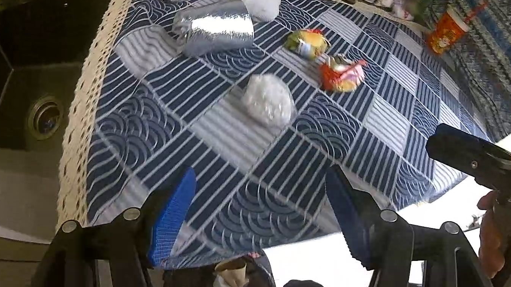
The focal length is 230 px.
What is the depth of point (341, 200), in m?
0.092
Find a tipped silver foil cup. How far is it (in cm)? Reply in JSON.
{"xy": [216, 30], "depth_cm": 24.4}
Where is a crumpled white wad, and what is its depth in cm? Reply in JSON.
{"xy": [269, 100], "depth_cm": 22.3}
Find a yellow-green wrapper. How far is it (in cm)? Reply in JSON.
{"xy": [306, 42], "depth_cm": 30.5}
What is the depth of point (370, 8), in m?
0.499
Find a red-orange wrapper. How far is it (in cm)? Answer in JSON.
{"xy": [341, 74], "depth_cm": 27.4}
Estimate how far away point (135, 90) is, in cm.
22.2
